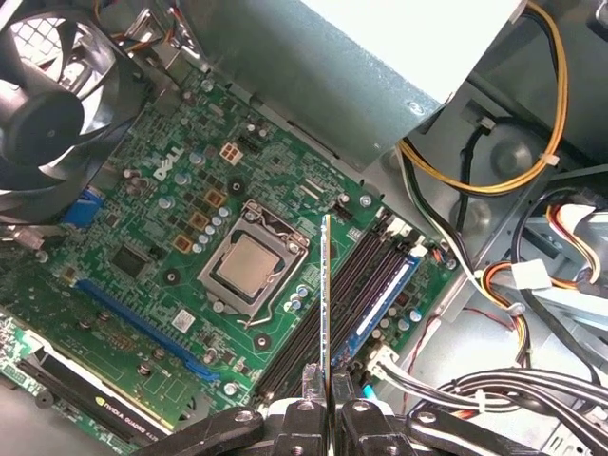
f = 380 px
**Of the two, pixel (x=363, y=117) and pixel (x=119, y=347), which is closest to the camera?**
pixel (x=363, y=117)

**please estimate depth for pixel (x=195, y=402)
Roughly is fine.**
approx. 22 centimetres

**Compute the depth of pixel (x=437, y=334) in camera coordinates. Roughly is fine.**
approx. 27 centimetres

